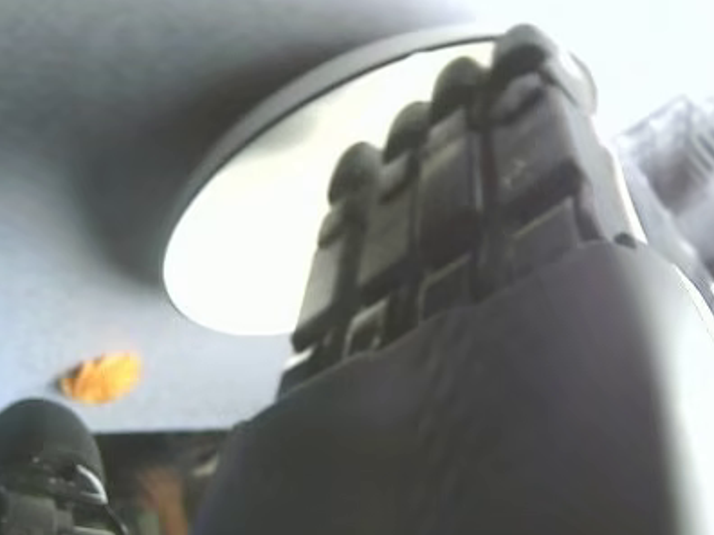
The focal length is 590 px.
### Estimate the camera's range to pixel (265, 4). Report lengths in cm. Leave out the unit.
16.9

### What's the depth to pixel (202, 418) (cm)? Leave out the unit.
51.1

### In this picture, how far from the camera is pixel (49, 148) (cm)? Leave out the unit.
17.7

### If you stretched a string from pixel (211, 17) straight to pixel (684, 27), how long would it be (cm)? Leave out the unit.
24.1

